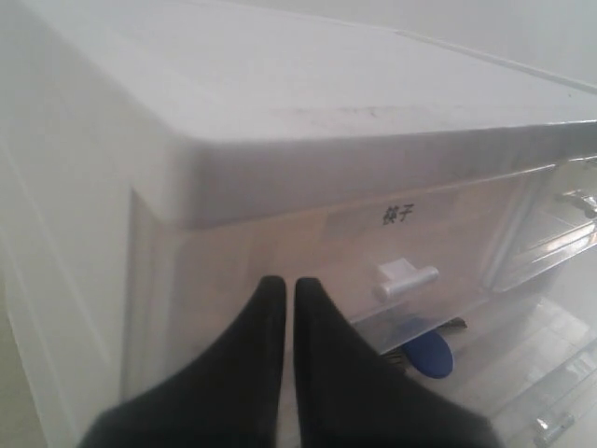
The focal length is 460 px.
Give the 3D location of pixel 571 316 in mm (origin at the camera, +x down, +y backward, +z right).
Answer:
(112, -459, 272)

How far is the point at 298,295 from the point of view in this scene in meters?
0.10

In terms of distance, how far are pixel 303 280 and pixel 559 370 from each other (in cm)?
37.1

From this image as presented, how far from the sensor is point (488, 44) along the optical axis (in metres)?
0.72

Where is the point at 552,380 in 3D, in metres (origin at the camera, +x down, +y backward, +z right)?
(0.143, -0.376, 0.207)

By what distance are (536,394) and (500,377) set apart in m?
0.03

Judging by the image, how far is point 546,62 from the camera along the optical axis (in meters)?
0.82

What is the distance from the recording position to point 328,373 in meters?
0.07

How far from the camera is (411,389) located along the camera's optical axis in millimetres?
67

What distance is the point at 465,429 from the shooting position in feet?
0.18

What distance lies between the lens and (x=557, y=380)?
37.7cm

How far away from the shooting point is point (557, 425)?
0.34m

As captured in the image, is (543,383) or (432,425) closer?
(432,425)

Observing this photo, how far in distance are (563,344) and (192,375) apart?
444mm

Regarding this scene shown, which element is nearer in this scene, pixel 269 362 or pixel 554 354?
pixel 269 362

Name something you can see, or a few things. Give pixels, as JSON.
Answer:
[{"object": "blue fob", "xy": [429, 355]}, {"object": "white handle", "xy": [406, 278]}]

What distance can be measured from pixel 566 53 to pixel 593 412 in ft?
2.29

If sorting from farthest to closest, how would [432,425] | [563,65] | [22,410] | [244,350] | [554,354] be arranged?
[563,65]
[554,354]
[22,410]
[244,350]
[432,425]
